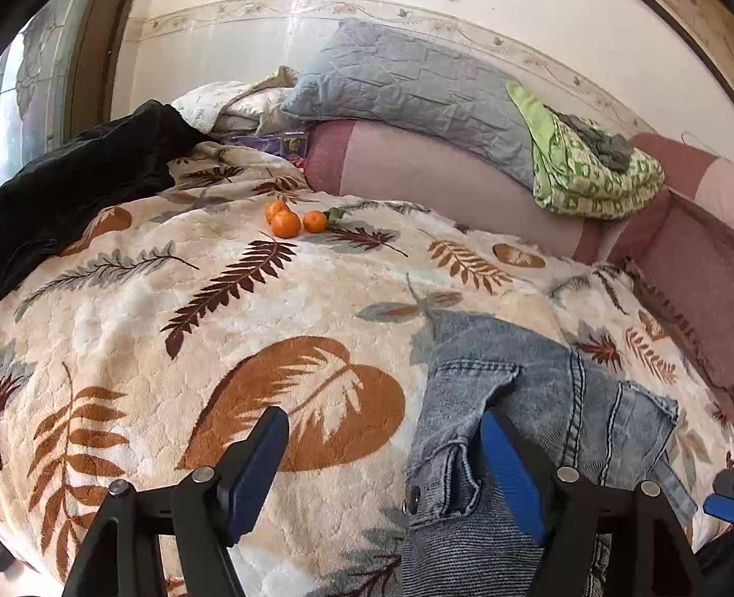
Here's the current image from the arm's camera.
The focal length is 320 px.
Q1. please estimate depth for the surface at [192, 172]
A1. approx. 542 millimeters

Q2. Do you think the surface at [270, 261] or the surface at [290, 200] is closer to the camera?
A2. the surface at [270, 261]

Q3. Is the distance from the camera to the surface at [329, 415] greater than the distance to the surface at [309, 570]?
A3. yes

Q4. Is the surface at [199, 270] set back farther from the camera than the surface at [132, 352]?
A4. yes

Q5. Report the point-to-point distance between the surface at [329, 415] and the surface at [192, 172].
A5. approx. 592 millimeters

